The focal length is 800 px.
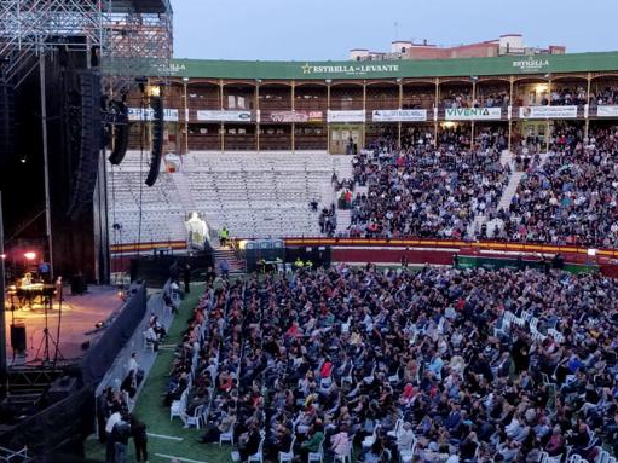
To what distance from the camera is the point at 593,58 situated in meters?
46.9

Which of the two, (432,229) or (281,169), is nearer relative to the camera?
(432,229)

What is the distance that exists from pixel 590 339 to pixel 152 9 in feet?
57.2

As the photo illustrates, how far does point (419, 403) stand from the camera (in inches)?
581

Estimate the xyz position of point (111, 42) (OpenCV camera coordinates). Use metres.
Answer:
(-6.28, -6.02, 25.85)

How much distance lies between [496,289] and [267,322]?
7.75m

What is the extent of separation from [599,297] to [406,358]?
886 centimetres

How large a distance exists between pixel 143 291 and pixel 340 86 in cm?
3172

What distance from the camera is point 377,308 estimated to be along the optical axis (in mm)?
22607

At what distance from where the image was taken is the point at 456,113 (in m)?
50.0

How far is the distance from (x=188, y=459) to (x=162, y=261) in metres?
19.0

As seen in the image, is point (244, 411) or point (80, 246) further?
point (80, 246)

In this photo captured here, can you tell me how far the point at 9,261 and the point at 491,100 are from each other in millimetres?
33363

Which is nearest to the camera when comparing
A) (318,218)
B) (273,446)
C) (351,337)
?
(273,446)

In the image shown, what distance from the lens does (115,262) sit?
35623 millimetres

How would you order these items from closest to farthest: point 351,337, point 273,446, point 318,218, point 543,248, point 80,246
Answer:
point 273,446 < point 351,337 < point 80,246 < point 543,248 < point 318,218

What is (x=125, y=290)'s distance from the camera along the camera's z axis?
2720 centimetres

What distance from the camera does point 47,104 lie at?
87.7 feet

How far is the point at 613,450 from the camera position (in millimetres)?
14523

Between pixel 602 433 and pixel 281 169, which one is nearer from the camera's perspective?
pixel 602 433

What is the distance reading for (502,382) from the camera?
52.0ft

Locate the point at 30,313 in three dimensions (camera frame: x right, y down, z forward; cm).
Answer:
(-823, 244, 2408)

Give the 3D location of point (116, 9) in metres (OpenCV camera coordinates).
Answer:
(-6.40, -7.42, 27.01)
